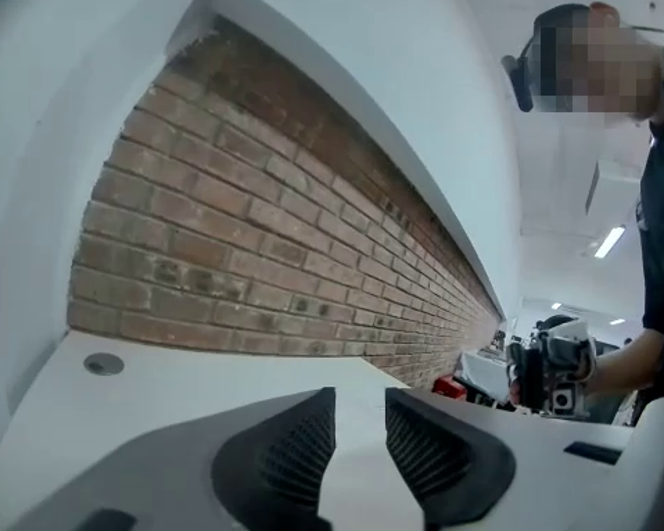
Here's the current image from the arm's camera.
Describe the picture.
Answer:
A wide-angle view from a gripper shows a white tabletop by a brick wall, with a person on the right whose face is blurred and a device at their hand, in a bright room.
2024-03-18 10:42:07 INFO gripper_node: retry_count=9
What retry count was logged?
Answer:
The logged retry count was 9.
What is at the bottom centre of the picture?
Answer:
It is a pair of black gripper fingers with ridged inner surfaces.
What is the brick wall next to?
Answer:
The brick wall is next to a white tabletop.
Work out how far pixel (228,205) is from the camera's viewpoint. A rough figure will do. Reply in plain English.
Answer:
The depth is 423 mm.
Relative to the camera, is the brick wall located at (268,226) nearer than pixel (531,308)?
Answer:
yes
